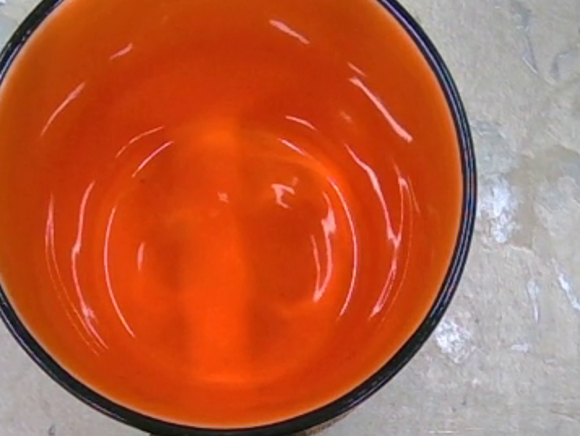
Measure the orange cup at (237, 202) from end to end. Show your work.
Real size ≈ 8.6 cm
Endpoints: (40, 5), (400, 366)
Size in the image = √((400 − 40)² + (366 − 5)²) = 510 px
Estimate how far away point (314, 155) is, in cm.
15.4
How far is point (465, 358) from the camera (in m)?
0.218
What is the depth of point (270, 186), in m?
0.155
